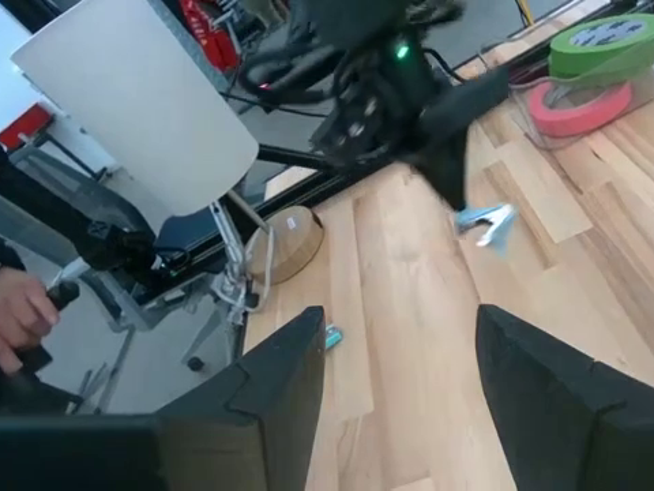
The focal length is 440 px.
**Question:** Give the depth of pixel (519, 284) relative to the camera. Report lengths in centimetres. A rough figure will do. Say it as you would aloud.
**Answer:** forty-four centimetres

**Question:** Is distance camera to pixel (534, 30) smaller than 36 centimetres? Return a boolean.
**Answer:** false

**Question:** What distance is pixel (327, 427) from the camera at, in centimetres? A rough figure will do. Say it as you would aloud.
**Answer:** forty-six centimetres

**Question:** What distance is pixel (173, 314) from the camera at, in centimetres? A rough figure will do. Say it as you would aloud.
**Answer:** two hundred sixty-eight centimetres

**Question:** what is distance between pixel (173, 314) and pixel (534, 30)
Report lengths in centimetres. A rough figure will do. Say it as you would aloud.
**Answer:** two hundred forty-three centimetres

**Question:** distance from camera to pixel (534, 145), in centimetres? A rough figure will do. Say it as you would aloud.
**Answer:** fifty-six centimetres

